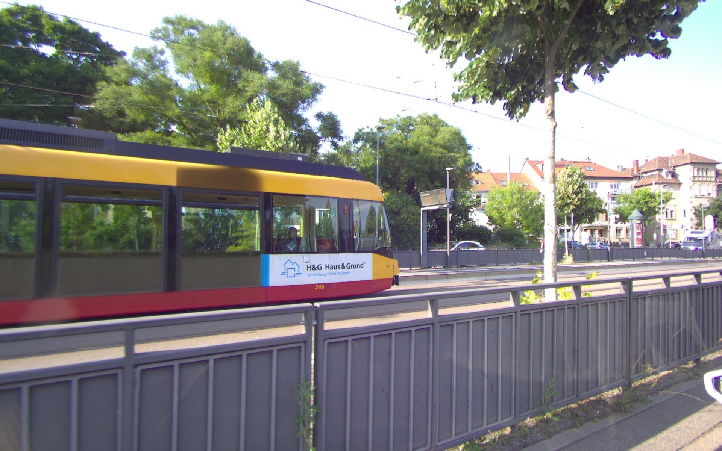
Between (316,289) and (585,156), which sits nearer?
(316,289)

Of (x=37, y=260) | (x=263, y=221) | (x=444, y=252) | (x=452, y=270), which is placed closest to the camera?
(x=37, y=260)

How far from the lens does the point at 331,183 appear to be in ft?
28.4

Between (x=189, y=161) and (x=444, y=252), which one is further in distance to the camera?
(x=444, y=252)

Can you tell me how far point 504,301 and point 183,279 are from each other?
287 inches

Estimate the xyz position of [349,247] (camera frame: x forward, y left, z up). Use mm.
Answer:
(9006, 335, -445)

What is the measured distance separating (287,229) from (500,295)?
6022 mm

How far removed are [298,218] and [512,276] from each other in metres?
9.55

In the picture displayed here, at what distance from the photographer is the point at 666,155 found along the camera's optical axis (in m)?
75.9

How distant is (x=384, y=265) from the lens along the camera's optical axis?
9618 mm

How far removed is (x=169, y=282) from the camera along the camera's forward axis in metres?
6.86

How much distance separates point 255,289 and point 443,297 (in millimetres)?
4859

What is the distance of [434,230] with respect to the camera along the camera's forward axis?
36.4m

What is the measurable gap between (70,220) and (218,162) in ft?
12.1

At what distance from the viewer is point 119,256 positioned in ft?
21.2

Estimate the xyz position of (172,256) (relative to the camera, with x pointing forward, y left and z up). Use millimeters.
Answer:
(6888, 3557, -506)

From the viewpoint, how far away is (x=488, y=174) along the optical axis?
70.9m

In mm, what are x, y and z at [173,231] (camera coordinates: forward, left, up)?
(6957, 3576, -53)

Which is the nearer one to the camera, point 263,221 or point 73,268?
point 73,268

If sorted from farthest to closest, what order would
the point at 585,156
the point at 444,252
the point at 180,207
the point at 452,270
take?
the point at 585,156 → the point at 444,252 → the point at 452,270 → the point at 180,207

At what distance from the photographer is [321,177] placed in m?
8.50

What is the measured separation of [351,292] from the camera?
9.11 m

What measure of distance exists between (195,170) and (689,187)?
296 feet
